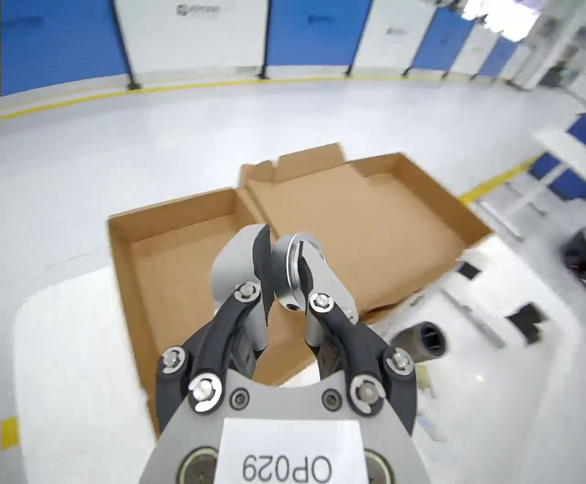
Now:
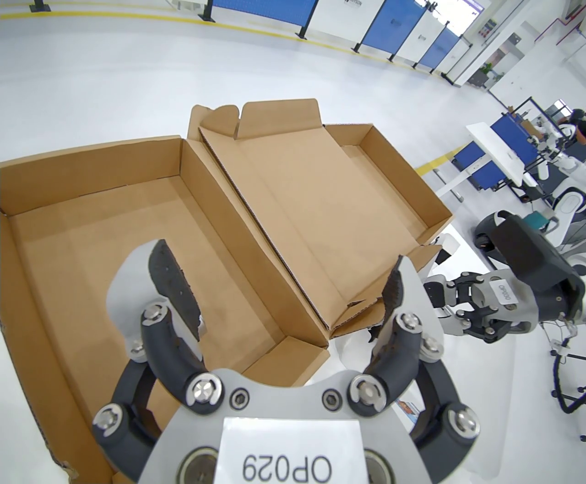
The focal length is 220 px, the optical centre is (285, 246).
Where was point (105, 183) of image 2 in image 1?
[185, 222]
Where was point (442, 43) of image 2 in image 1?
[500, 51]
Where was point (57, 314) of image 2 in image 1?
[152, 305]
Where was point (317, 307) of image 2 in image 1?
hidden
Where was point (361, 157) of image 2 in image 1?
[393, 183]
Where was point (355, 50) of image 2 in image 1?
[404, 75]
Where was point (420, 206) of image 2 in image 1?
[458, 225]
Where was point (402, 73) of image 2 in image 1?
[459, 87]
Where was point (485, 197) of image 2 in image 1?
[573, 209]
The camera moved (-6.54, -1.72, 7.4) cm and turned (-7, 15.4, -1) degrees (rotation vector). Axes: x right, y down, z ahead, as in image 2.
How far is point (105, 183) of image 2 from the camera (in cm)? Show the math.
Match in image 1: (185, 222)
Lens distortion: too large to triangulate
Depth by eye ≈ 26.2 cm
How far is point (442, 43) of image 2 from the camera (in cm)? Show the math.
Match in image 1: (500, 51)
Lens distortion: too large to triangulate
Depth by eye ≈ 446.0 cm
